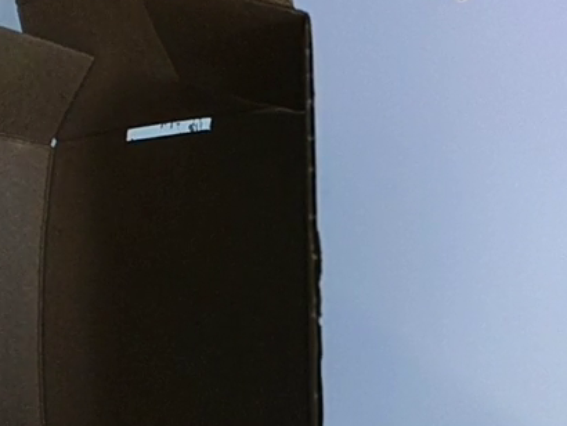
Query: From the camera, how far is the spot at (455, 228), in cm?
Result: That's 60.8 cm.
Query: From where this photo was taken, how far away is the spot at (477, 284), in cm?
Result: It's roughly 59.3 cm from the lens.
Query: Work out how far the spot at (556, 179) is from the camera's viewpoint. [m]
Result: 0.588 m from the camera.
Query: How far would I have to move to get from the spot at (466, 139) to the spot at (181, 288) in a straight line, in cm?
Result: My estimate is 58.0 cm.
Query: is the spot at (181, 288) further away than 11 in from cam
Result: No
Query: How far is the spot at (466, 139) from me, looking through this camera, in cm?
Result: The camera is 61.9 cm from the spot at (466, 139).
